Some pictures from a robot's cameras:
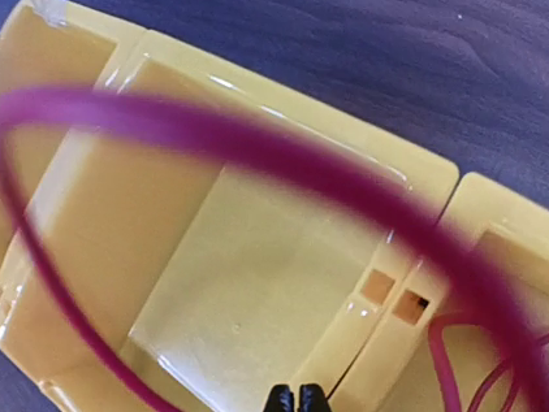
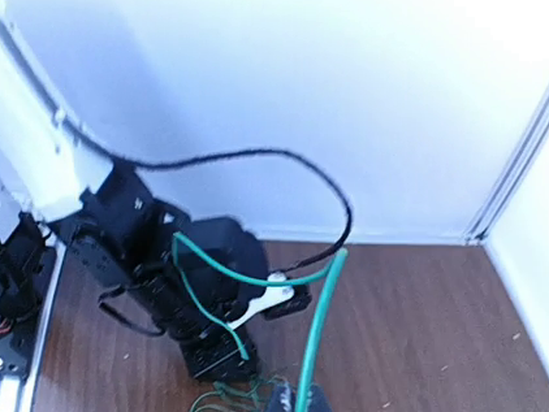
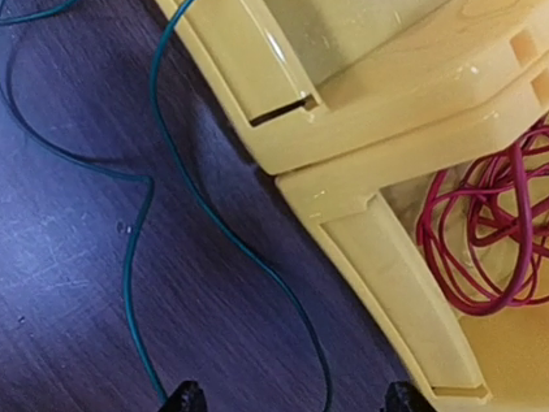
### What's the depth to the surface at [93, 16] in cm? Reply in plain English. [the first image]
Estimated at 16.5 cm.

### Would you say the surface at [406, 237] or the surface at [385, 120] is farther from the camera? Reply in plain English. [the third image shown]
Looks like the surface at [406, 237].

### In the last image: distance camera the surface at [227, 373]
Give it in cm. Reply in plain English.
About 16.8 cm from the camera.

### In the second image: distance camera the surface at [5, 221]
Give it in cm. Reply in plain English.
It's roughly 37.6 cm from the lens.

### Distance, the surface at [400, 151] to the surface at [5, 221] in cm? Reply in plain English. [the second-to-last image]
It comes to 54.3 cm.

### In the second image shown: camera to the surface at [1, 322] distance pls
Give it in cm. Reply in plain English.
The depth is 45.3 cm.

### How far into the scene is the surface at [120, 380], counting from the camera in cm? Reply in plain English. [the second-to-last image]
Close to 46.1 cm.

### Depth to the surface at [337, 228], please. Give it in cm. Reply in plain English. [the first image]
18.5 cm from the camera.

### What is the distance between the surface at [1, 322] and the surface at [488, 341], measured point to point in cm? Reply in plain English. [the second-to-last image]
About 66.7 cm, straight-line.

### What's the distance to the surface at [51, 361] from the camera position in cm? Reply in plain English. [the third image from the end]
Estimated at 17.7 cm.

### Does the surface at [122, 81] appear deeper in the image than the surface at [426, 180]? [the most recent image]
No.

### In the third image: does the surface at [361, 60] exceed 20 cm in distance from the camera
No.

